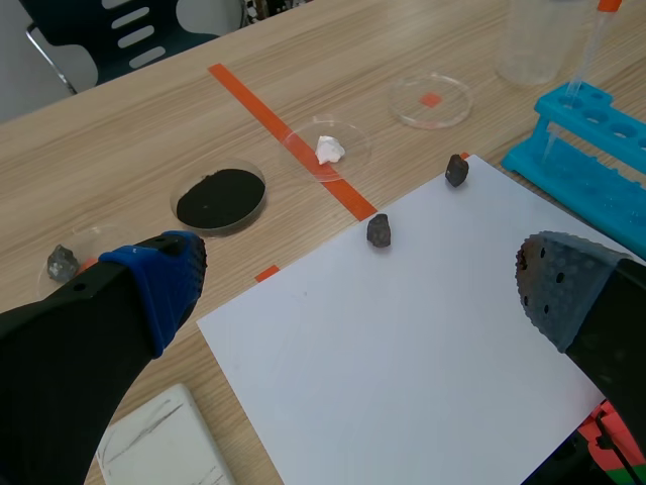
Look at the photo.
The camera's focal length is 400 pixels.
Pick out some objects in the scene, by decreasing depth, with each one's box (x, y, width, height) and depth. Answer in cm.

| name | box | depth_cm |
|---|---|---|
| dark green chair | [20, 0, 197, 94] | 95.3 |
| petri dish | [389, 73, 83, 56] | 43.5 |
| petri dish | [280, 115, 91, 67] | 39.9 |
| white crumpled piece | [316, 135, 29, 30] | 37.8 |
| petri dish | [171, 159, 96, 78] | 36.6 |
| black powder | [177, 169, 88, 60] | 36.5 |
| petri dish | [36, 224, 103, 75] | 34.8 |
| dark gray rock | [445, 155, 24, 32] | 34.6 |
| blue test tube rack | [503, 83, 143, 176] | 31.7 |
| dark gray rock | [367, 214, 24, 35] | 31.5 |
| dark gray rock | [47, 245, 33, 38] | 31.5 |
| plastic test tube | [542, 0, 81, 163] | 30.6 |
| white paper sheet | [199, 157, 422, 328] | 26.8 |
| white marble tile | [97, 384, 136, 101] | 23.5 |

